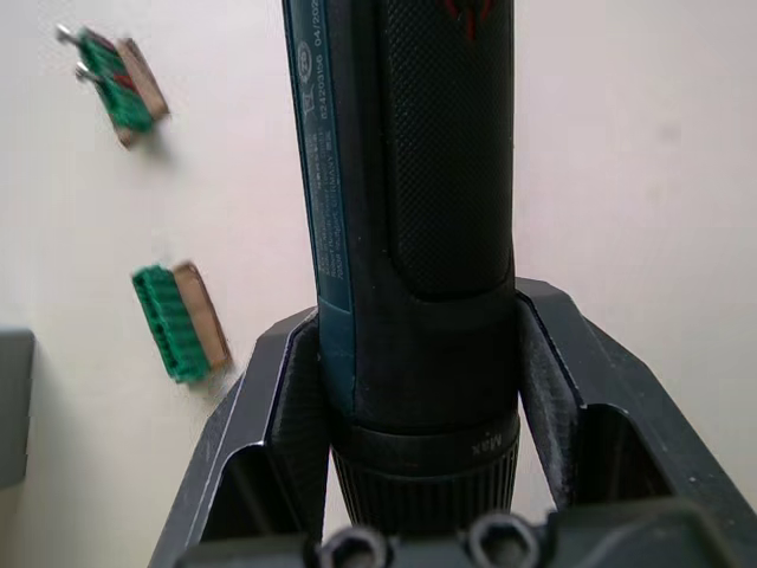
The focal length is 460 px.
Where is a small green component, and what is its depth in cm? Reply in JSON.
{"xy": [169, 322], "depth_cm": 18.5}
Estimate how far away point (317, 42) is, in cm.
6.2
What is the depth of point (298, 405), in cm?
7.3
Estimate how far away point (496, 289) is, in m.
0.073
